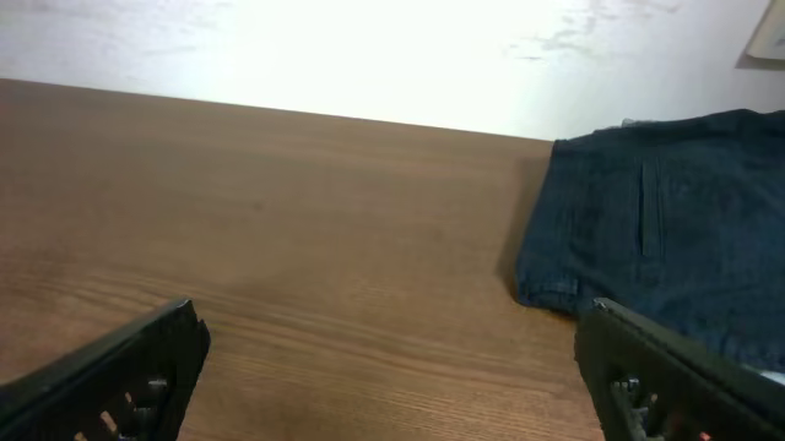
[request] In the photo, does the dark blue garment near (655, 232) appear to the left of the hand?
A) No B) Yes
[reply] A
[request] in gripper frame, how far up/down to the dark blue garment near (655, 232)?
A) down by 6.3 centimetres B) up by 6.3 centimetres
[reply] A
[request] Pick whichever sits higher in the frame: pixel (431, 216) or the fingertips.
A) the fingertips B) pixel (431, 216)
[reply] B
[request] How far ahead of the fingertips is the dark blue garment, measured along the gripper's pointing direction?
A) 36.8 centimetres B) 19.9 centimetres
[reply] B
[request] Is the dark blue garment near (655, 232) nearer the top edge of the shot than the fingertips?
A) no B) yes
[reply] B
